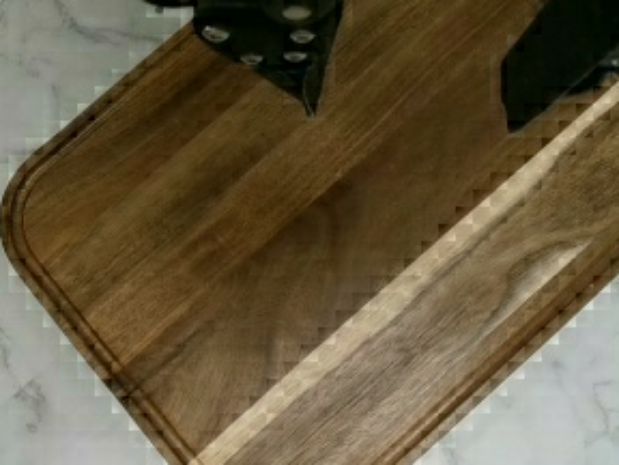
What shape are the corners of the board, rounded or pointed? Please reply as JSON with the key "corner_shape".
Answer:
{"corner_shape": "rounded"}
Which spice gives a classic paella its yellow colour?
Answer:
Saffron
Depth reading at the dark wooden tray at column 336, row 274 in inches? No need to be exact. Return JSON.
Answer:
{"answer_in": 17}
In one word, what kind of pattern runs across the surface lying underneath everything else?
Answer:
Marbled
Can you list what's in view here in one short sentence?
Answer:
A wooden board on a pale surface, with two black gripper fingers at the top edge.
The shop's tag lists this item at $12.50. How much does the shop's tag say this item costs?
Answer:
$12.50
